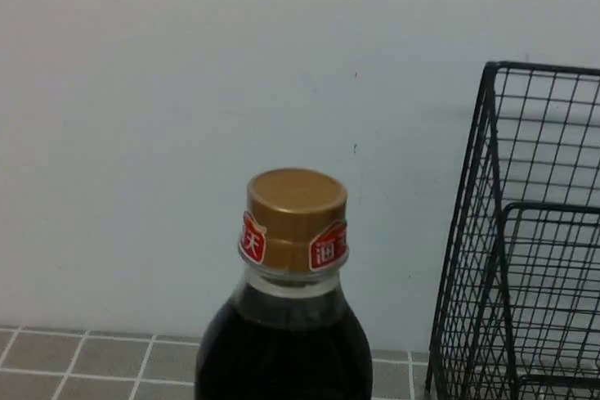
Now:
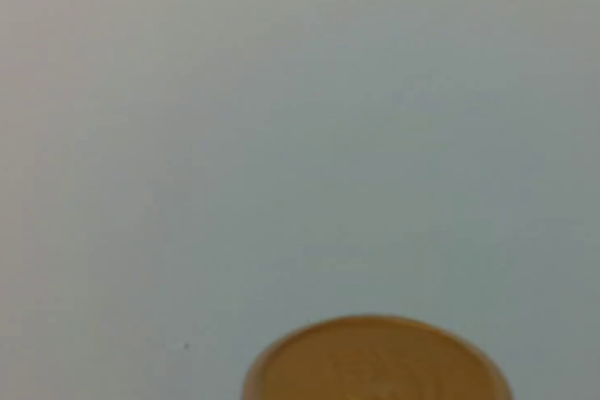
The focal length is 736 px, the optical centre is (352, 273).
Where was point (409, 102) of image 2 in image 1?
out of view
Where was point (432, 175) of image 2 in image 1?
out of view
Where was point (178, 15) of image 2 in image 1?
out of view
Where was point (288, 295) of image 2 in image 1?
out of view
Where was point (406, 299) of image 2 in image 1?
out of view
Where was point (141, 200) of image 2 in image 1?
out of view
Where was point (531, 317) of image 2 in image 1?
out of view
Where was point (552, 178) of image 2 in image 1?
out of view
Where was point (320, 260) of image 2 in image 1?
out of view
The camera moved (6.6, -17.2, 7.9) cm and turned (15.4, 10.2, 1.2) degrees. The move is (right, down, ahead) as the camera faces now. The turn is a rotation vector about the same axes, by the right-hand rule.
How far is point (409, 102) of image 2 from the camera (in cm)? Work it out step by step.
Match in image 1: out of view, so can't triangulate
Estimated depth ~ 34.6 cm
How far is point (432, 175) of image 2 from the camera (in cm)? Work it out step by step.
Match in image 1: out of view, so can't triangulate
Estimated depth ~ 35.8 cm
